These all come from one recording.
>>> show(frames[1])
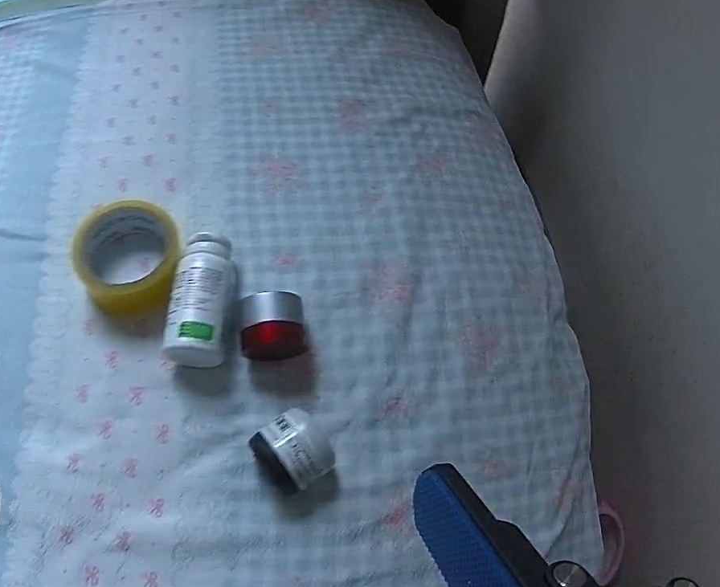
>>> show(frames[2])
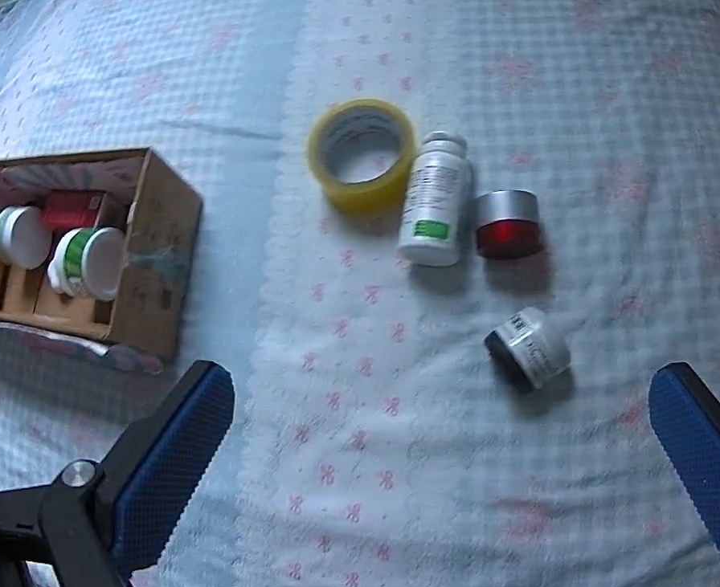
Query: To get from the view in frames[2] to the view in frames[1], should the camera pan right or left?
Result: right
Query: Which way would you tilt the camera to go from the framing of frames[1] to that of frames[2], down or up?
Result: down
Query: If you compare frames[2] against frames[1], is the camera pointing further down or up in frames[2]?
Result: down
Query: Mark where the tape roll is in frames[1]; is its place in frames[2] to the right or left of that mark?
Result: right
